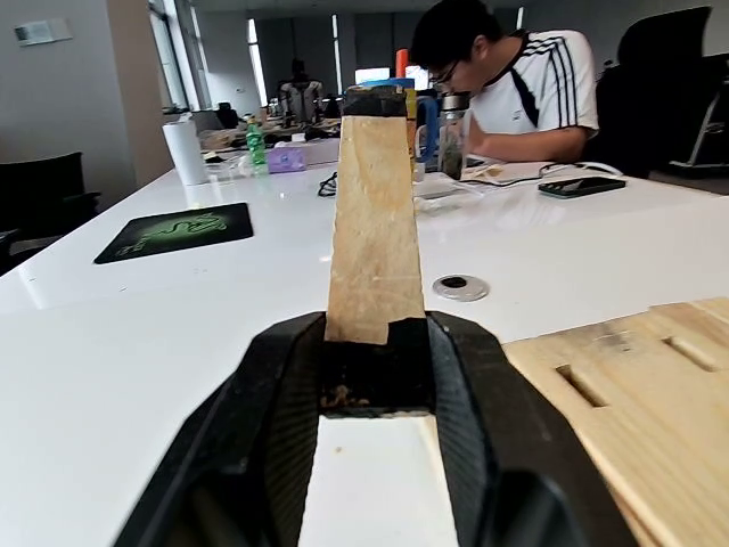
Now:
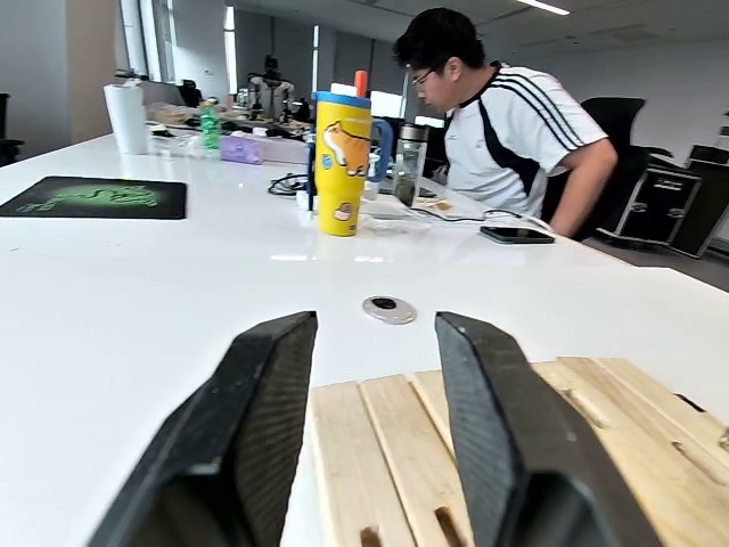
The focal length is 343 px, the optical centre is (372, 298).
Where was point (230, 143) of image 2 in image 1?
[275, 155]
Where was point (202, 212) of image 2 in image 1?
[266, 226]
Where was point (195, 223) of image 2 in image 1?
[262, 238]
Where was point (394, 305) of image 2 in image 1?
[465, 283]
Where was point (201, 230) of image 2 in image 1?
[268, 243]
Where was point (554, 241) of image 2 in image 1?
[625, 184]
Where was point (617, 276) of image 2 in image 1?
[709, 211]
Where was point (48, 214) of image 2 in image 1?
[141, 254]
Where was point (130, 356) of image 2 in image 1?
hidden
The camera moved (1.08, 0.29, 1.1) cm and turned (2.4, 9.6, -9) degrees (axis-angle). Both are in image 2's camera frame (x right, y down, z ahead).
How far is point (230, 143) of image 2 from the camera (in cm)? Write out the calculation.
Match in image 1: (275, 155)
Lens distortion: small
Without the rotation = (275, 155) rotated by (-2.4, -9.6, 9) degrees = (236, 145)
Shift in x = 236 - 230 = 6 px, too small to triangulate
Estimated depth ≈ 108.9 cm
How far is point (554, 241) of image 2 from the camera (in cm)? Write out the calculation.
Match in image 1: (625, 184)
Lens distortion: small
Without the rotation = (625, 184) rotated by (-2.4, -9.6, 9) degrees = (555, 242)
Shift in x = 555 - 554 = 1 px, too small to triangulate
Estimated depth ≈ 74.1 cm
